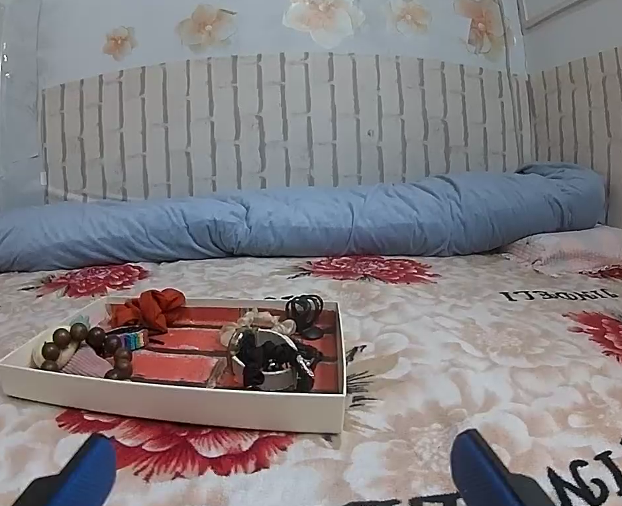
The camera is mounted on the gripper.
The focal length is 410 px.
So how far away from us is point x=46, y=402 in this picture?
around 29.9 centimetres

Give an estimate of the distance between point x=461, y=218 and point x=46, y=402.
around 91.8 centimetres

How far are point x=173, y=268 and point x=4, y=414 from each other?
around 59.0 centimetres

